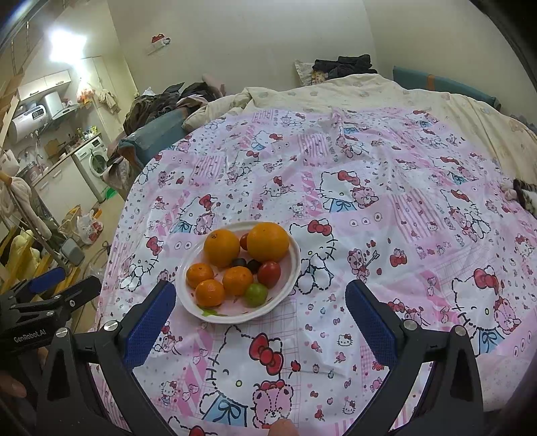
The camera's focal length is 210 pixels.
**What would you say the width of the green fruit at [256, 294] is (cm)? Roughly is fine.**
3 centimeters

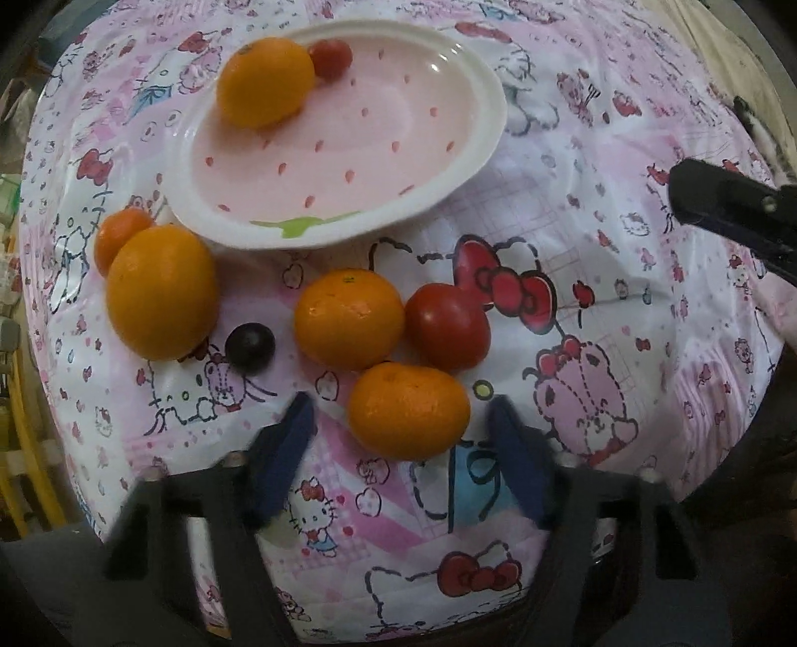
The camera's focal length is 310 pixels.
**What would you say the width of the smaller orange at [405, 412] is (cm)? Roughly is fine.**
4 centimeters

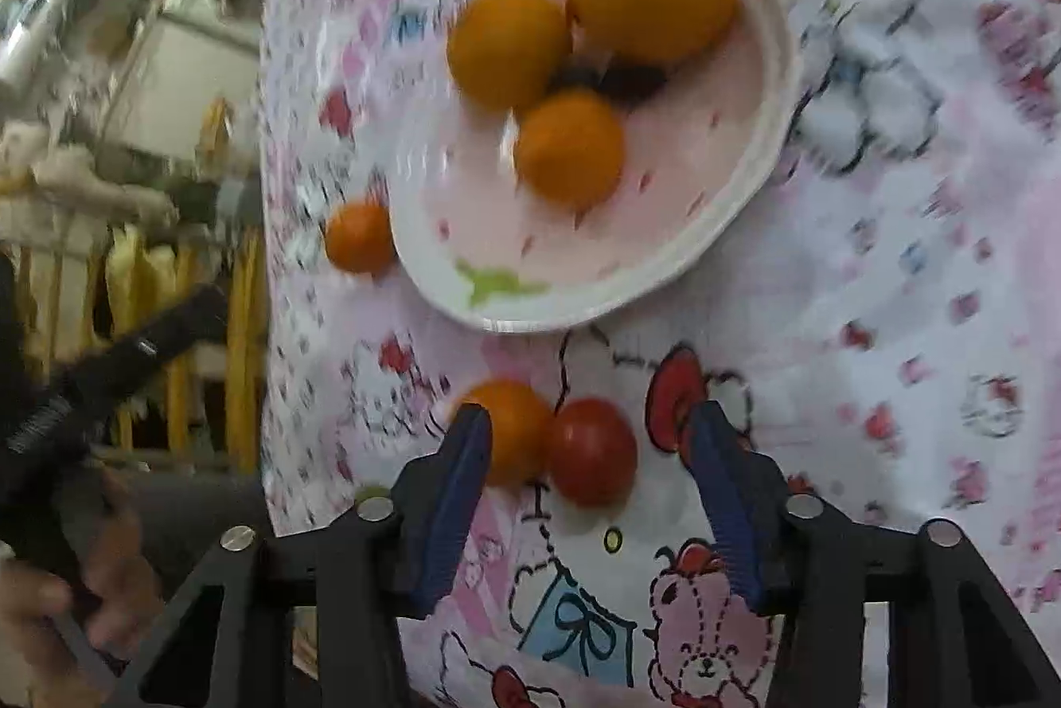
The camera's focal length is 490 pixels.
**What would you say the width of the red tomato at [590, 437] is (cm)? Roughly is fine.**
3 centimeters

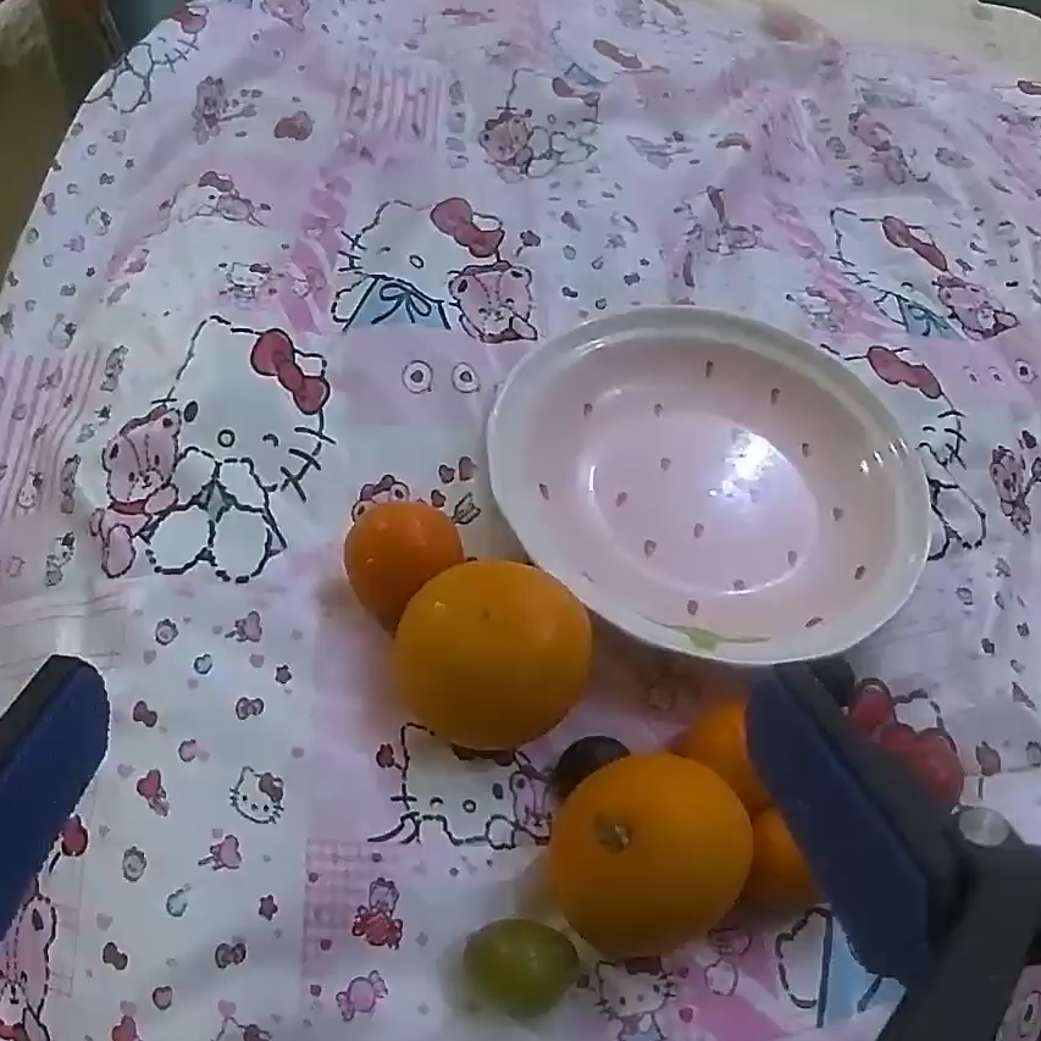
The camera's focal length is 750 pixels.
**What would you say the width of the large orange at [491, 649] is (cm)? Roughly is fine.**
6 centimeters

